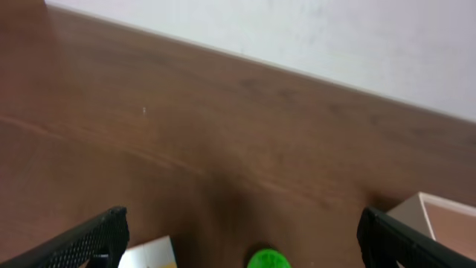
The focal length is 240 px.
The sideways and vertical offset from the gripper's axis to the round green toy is 29 millimeters to the right and 171 millimeters down.
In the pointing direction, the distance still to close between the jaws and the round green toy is 112 millimeters.
